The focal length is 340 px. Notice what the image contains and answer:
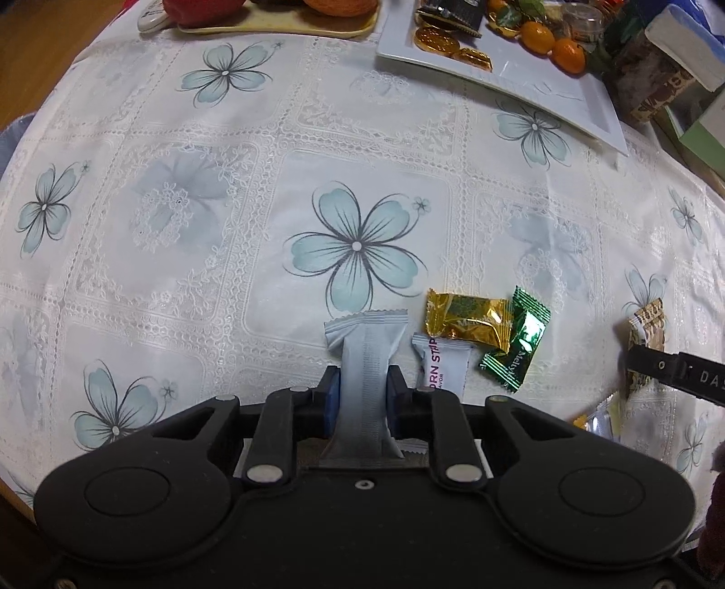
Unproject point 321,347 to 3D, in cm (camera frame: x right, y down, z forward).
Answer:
(-2.4, 2.8, 17.9)

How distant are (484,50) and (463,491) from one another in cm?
35.0

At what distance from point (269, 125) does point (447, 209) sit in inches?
5.19

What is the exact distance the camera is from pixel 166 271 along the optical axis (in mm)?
174

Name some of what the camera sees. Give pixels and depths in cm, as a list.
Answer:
- grey packet (366,358): 15.4 cm

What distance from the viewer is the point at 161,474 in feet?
0.17

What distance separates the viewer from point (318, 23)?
229 mm

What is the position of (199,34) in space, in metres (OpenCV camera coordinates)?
(-0.155, -0.243, 0.214)

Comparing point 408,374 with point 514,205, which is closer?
point 408,374

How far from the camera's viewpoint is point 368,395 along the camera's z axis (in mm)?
143

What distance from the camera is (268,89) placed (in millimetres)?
209

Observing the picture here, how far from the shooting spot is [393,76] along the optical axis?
22.5 centimetres

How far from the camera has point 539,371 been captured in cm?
19.2

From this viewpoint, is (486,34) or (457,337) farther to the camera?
(486,34)

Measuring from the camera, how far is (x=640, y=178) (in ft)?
0.83

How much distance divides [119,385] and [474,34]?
39.7 centimetres

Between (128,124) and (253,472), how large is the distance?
10.55 inches

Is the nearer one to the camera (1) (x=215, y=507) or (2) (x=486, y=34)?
(1) (x=215, y=507)
